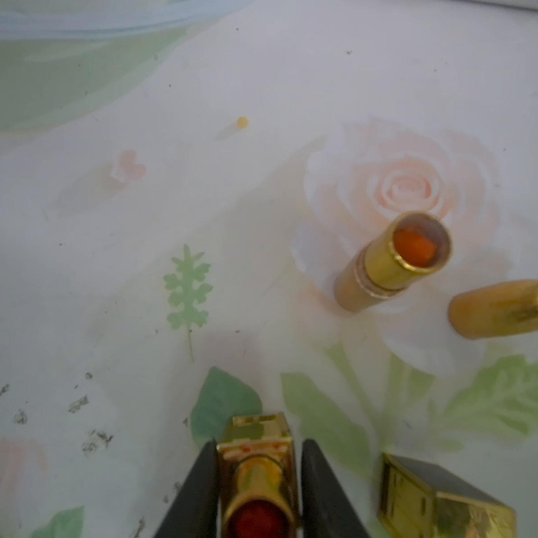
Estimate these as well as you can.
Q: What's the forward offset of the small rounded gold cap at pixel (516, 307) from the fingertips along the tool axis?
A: Looks like 1.0 inches.
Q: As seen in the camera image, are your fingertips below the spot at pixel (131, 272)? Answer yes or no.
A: Yes.
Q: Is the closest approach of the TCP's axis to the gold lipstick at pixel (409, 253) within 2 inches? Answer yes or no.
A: no
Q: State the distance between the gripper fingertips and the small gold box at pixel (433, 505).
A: It's 2.1 inches.
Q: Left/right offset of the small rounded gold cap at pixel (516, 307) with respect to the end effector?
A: Roughly 3.4 inches to the right.
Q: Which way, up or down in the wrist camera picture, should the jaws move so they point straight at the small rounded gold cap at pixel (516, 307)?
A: The gripper should go up.
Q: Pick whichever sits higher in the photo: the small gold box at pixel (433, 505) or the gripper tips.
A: The gripper tips are higher in the photo.
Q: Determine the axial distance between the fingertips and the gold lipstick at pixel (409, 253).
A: About 0.5 inches, forward only.
